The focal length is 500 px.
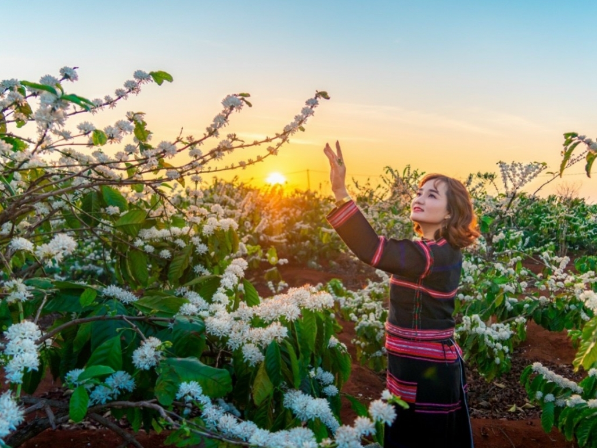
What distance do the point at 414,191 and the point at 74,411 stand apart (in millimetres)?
7099

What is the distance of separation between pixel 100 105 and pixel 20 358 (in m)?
1.49

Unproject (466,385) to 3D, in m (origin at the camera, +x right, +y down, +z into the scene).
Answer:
(0.84, 0.81, 2.50)

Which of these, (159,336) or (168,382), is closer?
(168,382)

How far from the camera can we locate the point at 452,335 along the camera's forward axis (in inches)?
95.6

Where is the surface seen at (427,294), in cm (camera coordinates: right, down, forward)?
(59, 32, 230)

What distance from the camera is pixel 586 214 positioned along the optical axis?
17.1m

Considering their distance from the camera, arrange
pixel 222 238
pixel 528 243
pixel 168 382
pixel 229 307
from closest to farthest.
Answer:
pixel 168 382 → pixel 229 307 → pixel 222 238 → pixel 528 243

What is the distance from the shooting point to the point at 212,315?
198 cm

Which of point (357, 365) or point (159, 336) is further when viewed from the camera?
point (357, 365)

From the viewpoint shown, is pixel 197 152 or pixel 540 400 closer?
pixel 197 152

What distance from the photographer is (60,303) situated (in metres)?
1.90

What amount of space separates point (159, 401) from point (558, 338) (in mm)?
6536

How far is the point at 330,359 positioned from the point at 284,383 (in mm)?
461

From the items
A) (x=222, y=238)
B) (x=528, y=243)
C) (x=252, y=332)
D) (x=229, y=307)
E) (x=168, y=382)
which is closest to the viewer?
(x=168, y=382)

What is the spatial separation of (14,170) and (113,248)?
2.56 feet

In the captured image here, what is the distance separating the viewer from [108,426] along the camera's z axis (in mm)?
2048

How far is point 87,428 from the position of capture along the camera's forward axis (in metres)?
3.55

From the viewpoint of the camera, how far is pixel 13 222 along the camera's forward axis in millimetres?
2629

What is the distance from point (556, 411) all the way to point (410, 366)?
1482 millimetres

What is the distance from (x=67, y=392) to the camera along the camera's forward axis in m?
1.82

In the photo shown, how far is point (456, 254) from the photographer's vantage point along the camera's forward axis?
238 cm

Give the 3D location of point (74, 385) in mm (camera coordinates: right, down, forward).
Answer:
(-659, 475, 1485)
